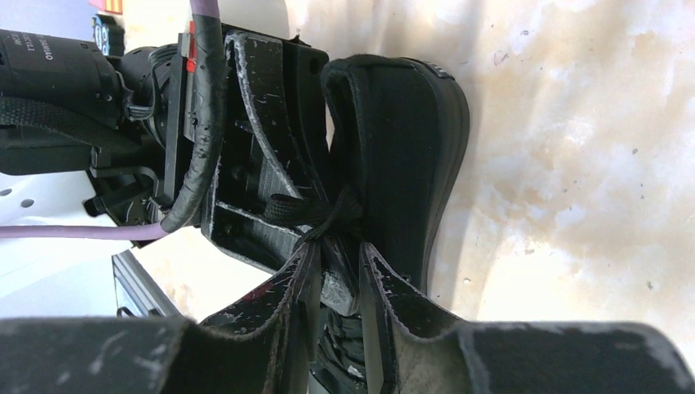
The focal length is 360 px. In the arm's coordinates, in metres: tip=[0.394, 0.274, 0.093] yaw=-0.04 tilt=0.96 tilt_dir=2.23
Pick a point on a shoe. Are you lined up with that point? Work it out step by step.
Shoe: at (394, 98)
Where the gripper would land if lowered straight down: (338, 248)
Error right in the image ≈ 0.013 m
Error up in the image ≈ 0.063 m
Image right, in the arm's axes = (cos(yaw), sin(yaw)) = (cos(-0.04), sin(-0.04)) = (0.999, -0.040)
Image up, in the arm's axes = (-sin(yaw), cos(yaw)) = (0.040, 0.999)
Move = error right × image right + error up × image up = 0.013 × (0.999, -0.040) + 0.063 × (0.040, 0.999) = (0.016, 0.062) m
Goal = tip + move = (0.394, 0.274) + (0.016, 0.062) = (0.410, 0.336) m
Length of the move = √(0.016² + 0.062²) = 0.064 m
Lined up (within 0.02 m)? 0.064 ≥ 0.02, so no
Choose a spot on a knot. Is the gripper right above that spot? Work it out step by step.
Knot: at (290, 213)
Where the gripper would land if lowered straight down: (338, 248)
Error right in the image ≈ -0.017 m
Error up in the image ≈ 0.014 m
Image right, in the arm's axes = (cos(yaw), sin(yaw)) = (cos(-0.04), sin(-0.04)) = (0.999, -0.040)
Image up, in the arm's axes = (-sin(yaw), cos(yaw)) = (0.040, 0.999)
Move = error right × image right + error up × image up = -0.017 × (0.999, -0.040) + 0.014 × (0.040, 0.999) = (-0.016, 0.015) m
Goal = tip + move = (0.394, 0.274) + (-0.016, 0.015) = (0.378, 0.289) m
Length of the move = √((-0.016)² + 0.015²) = 0.022 m
Lined up (within 0.02 m)? 0.022 ≥ 0.02, so no
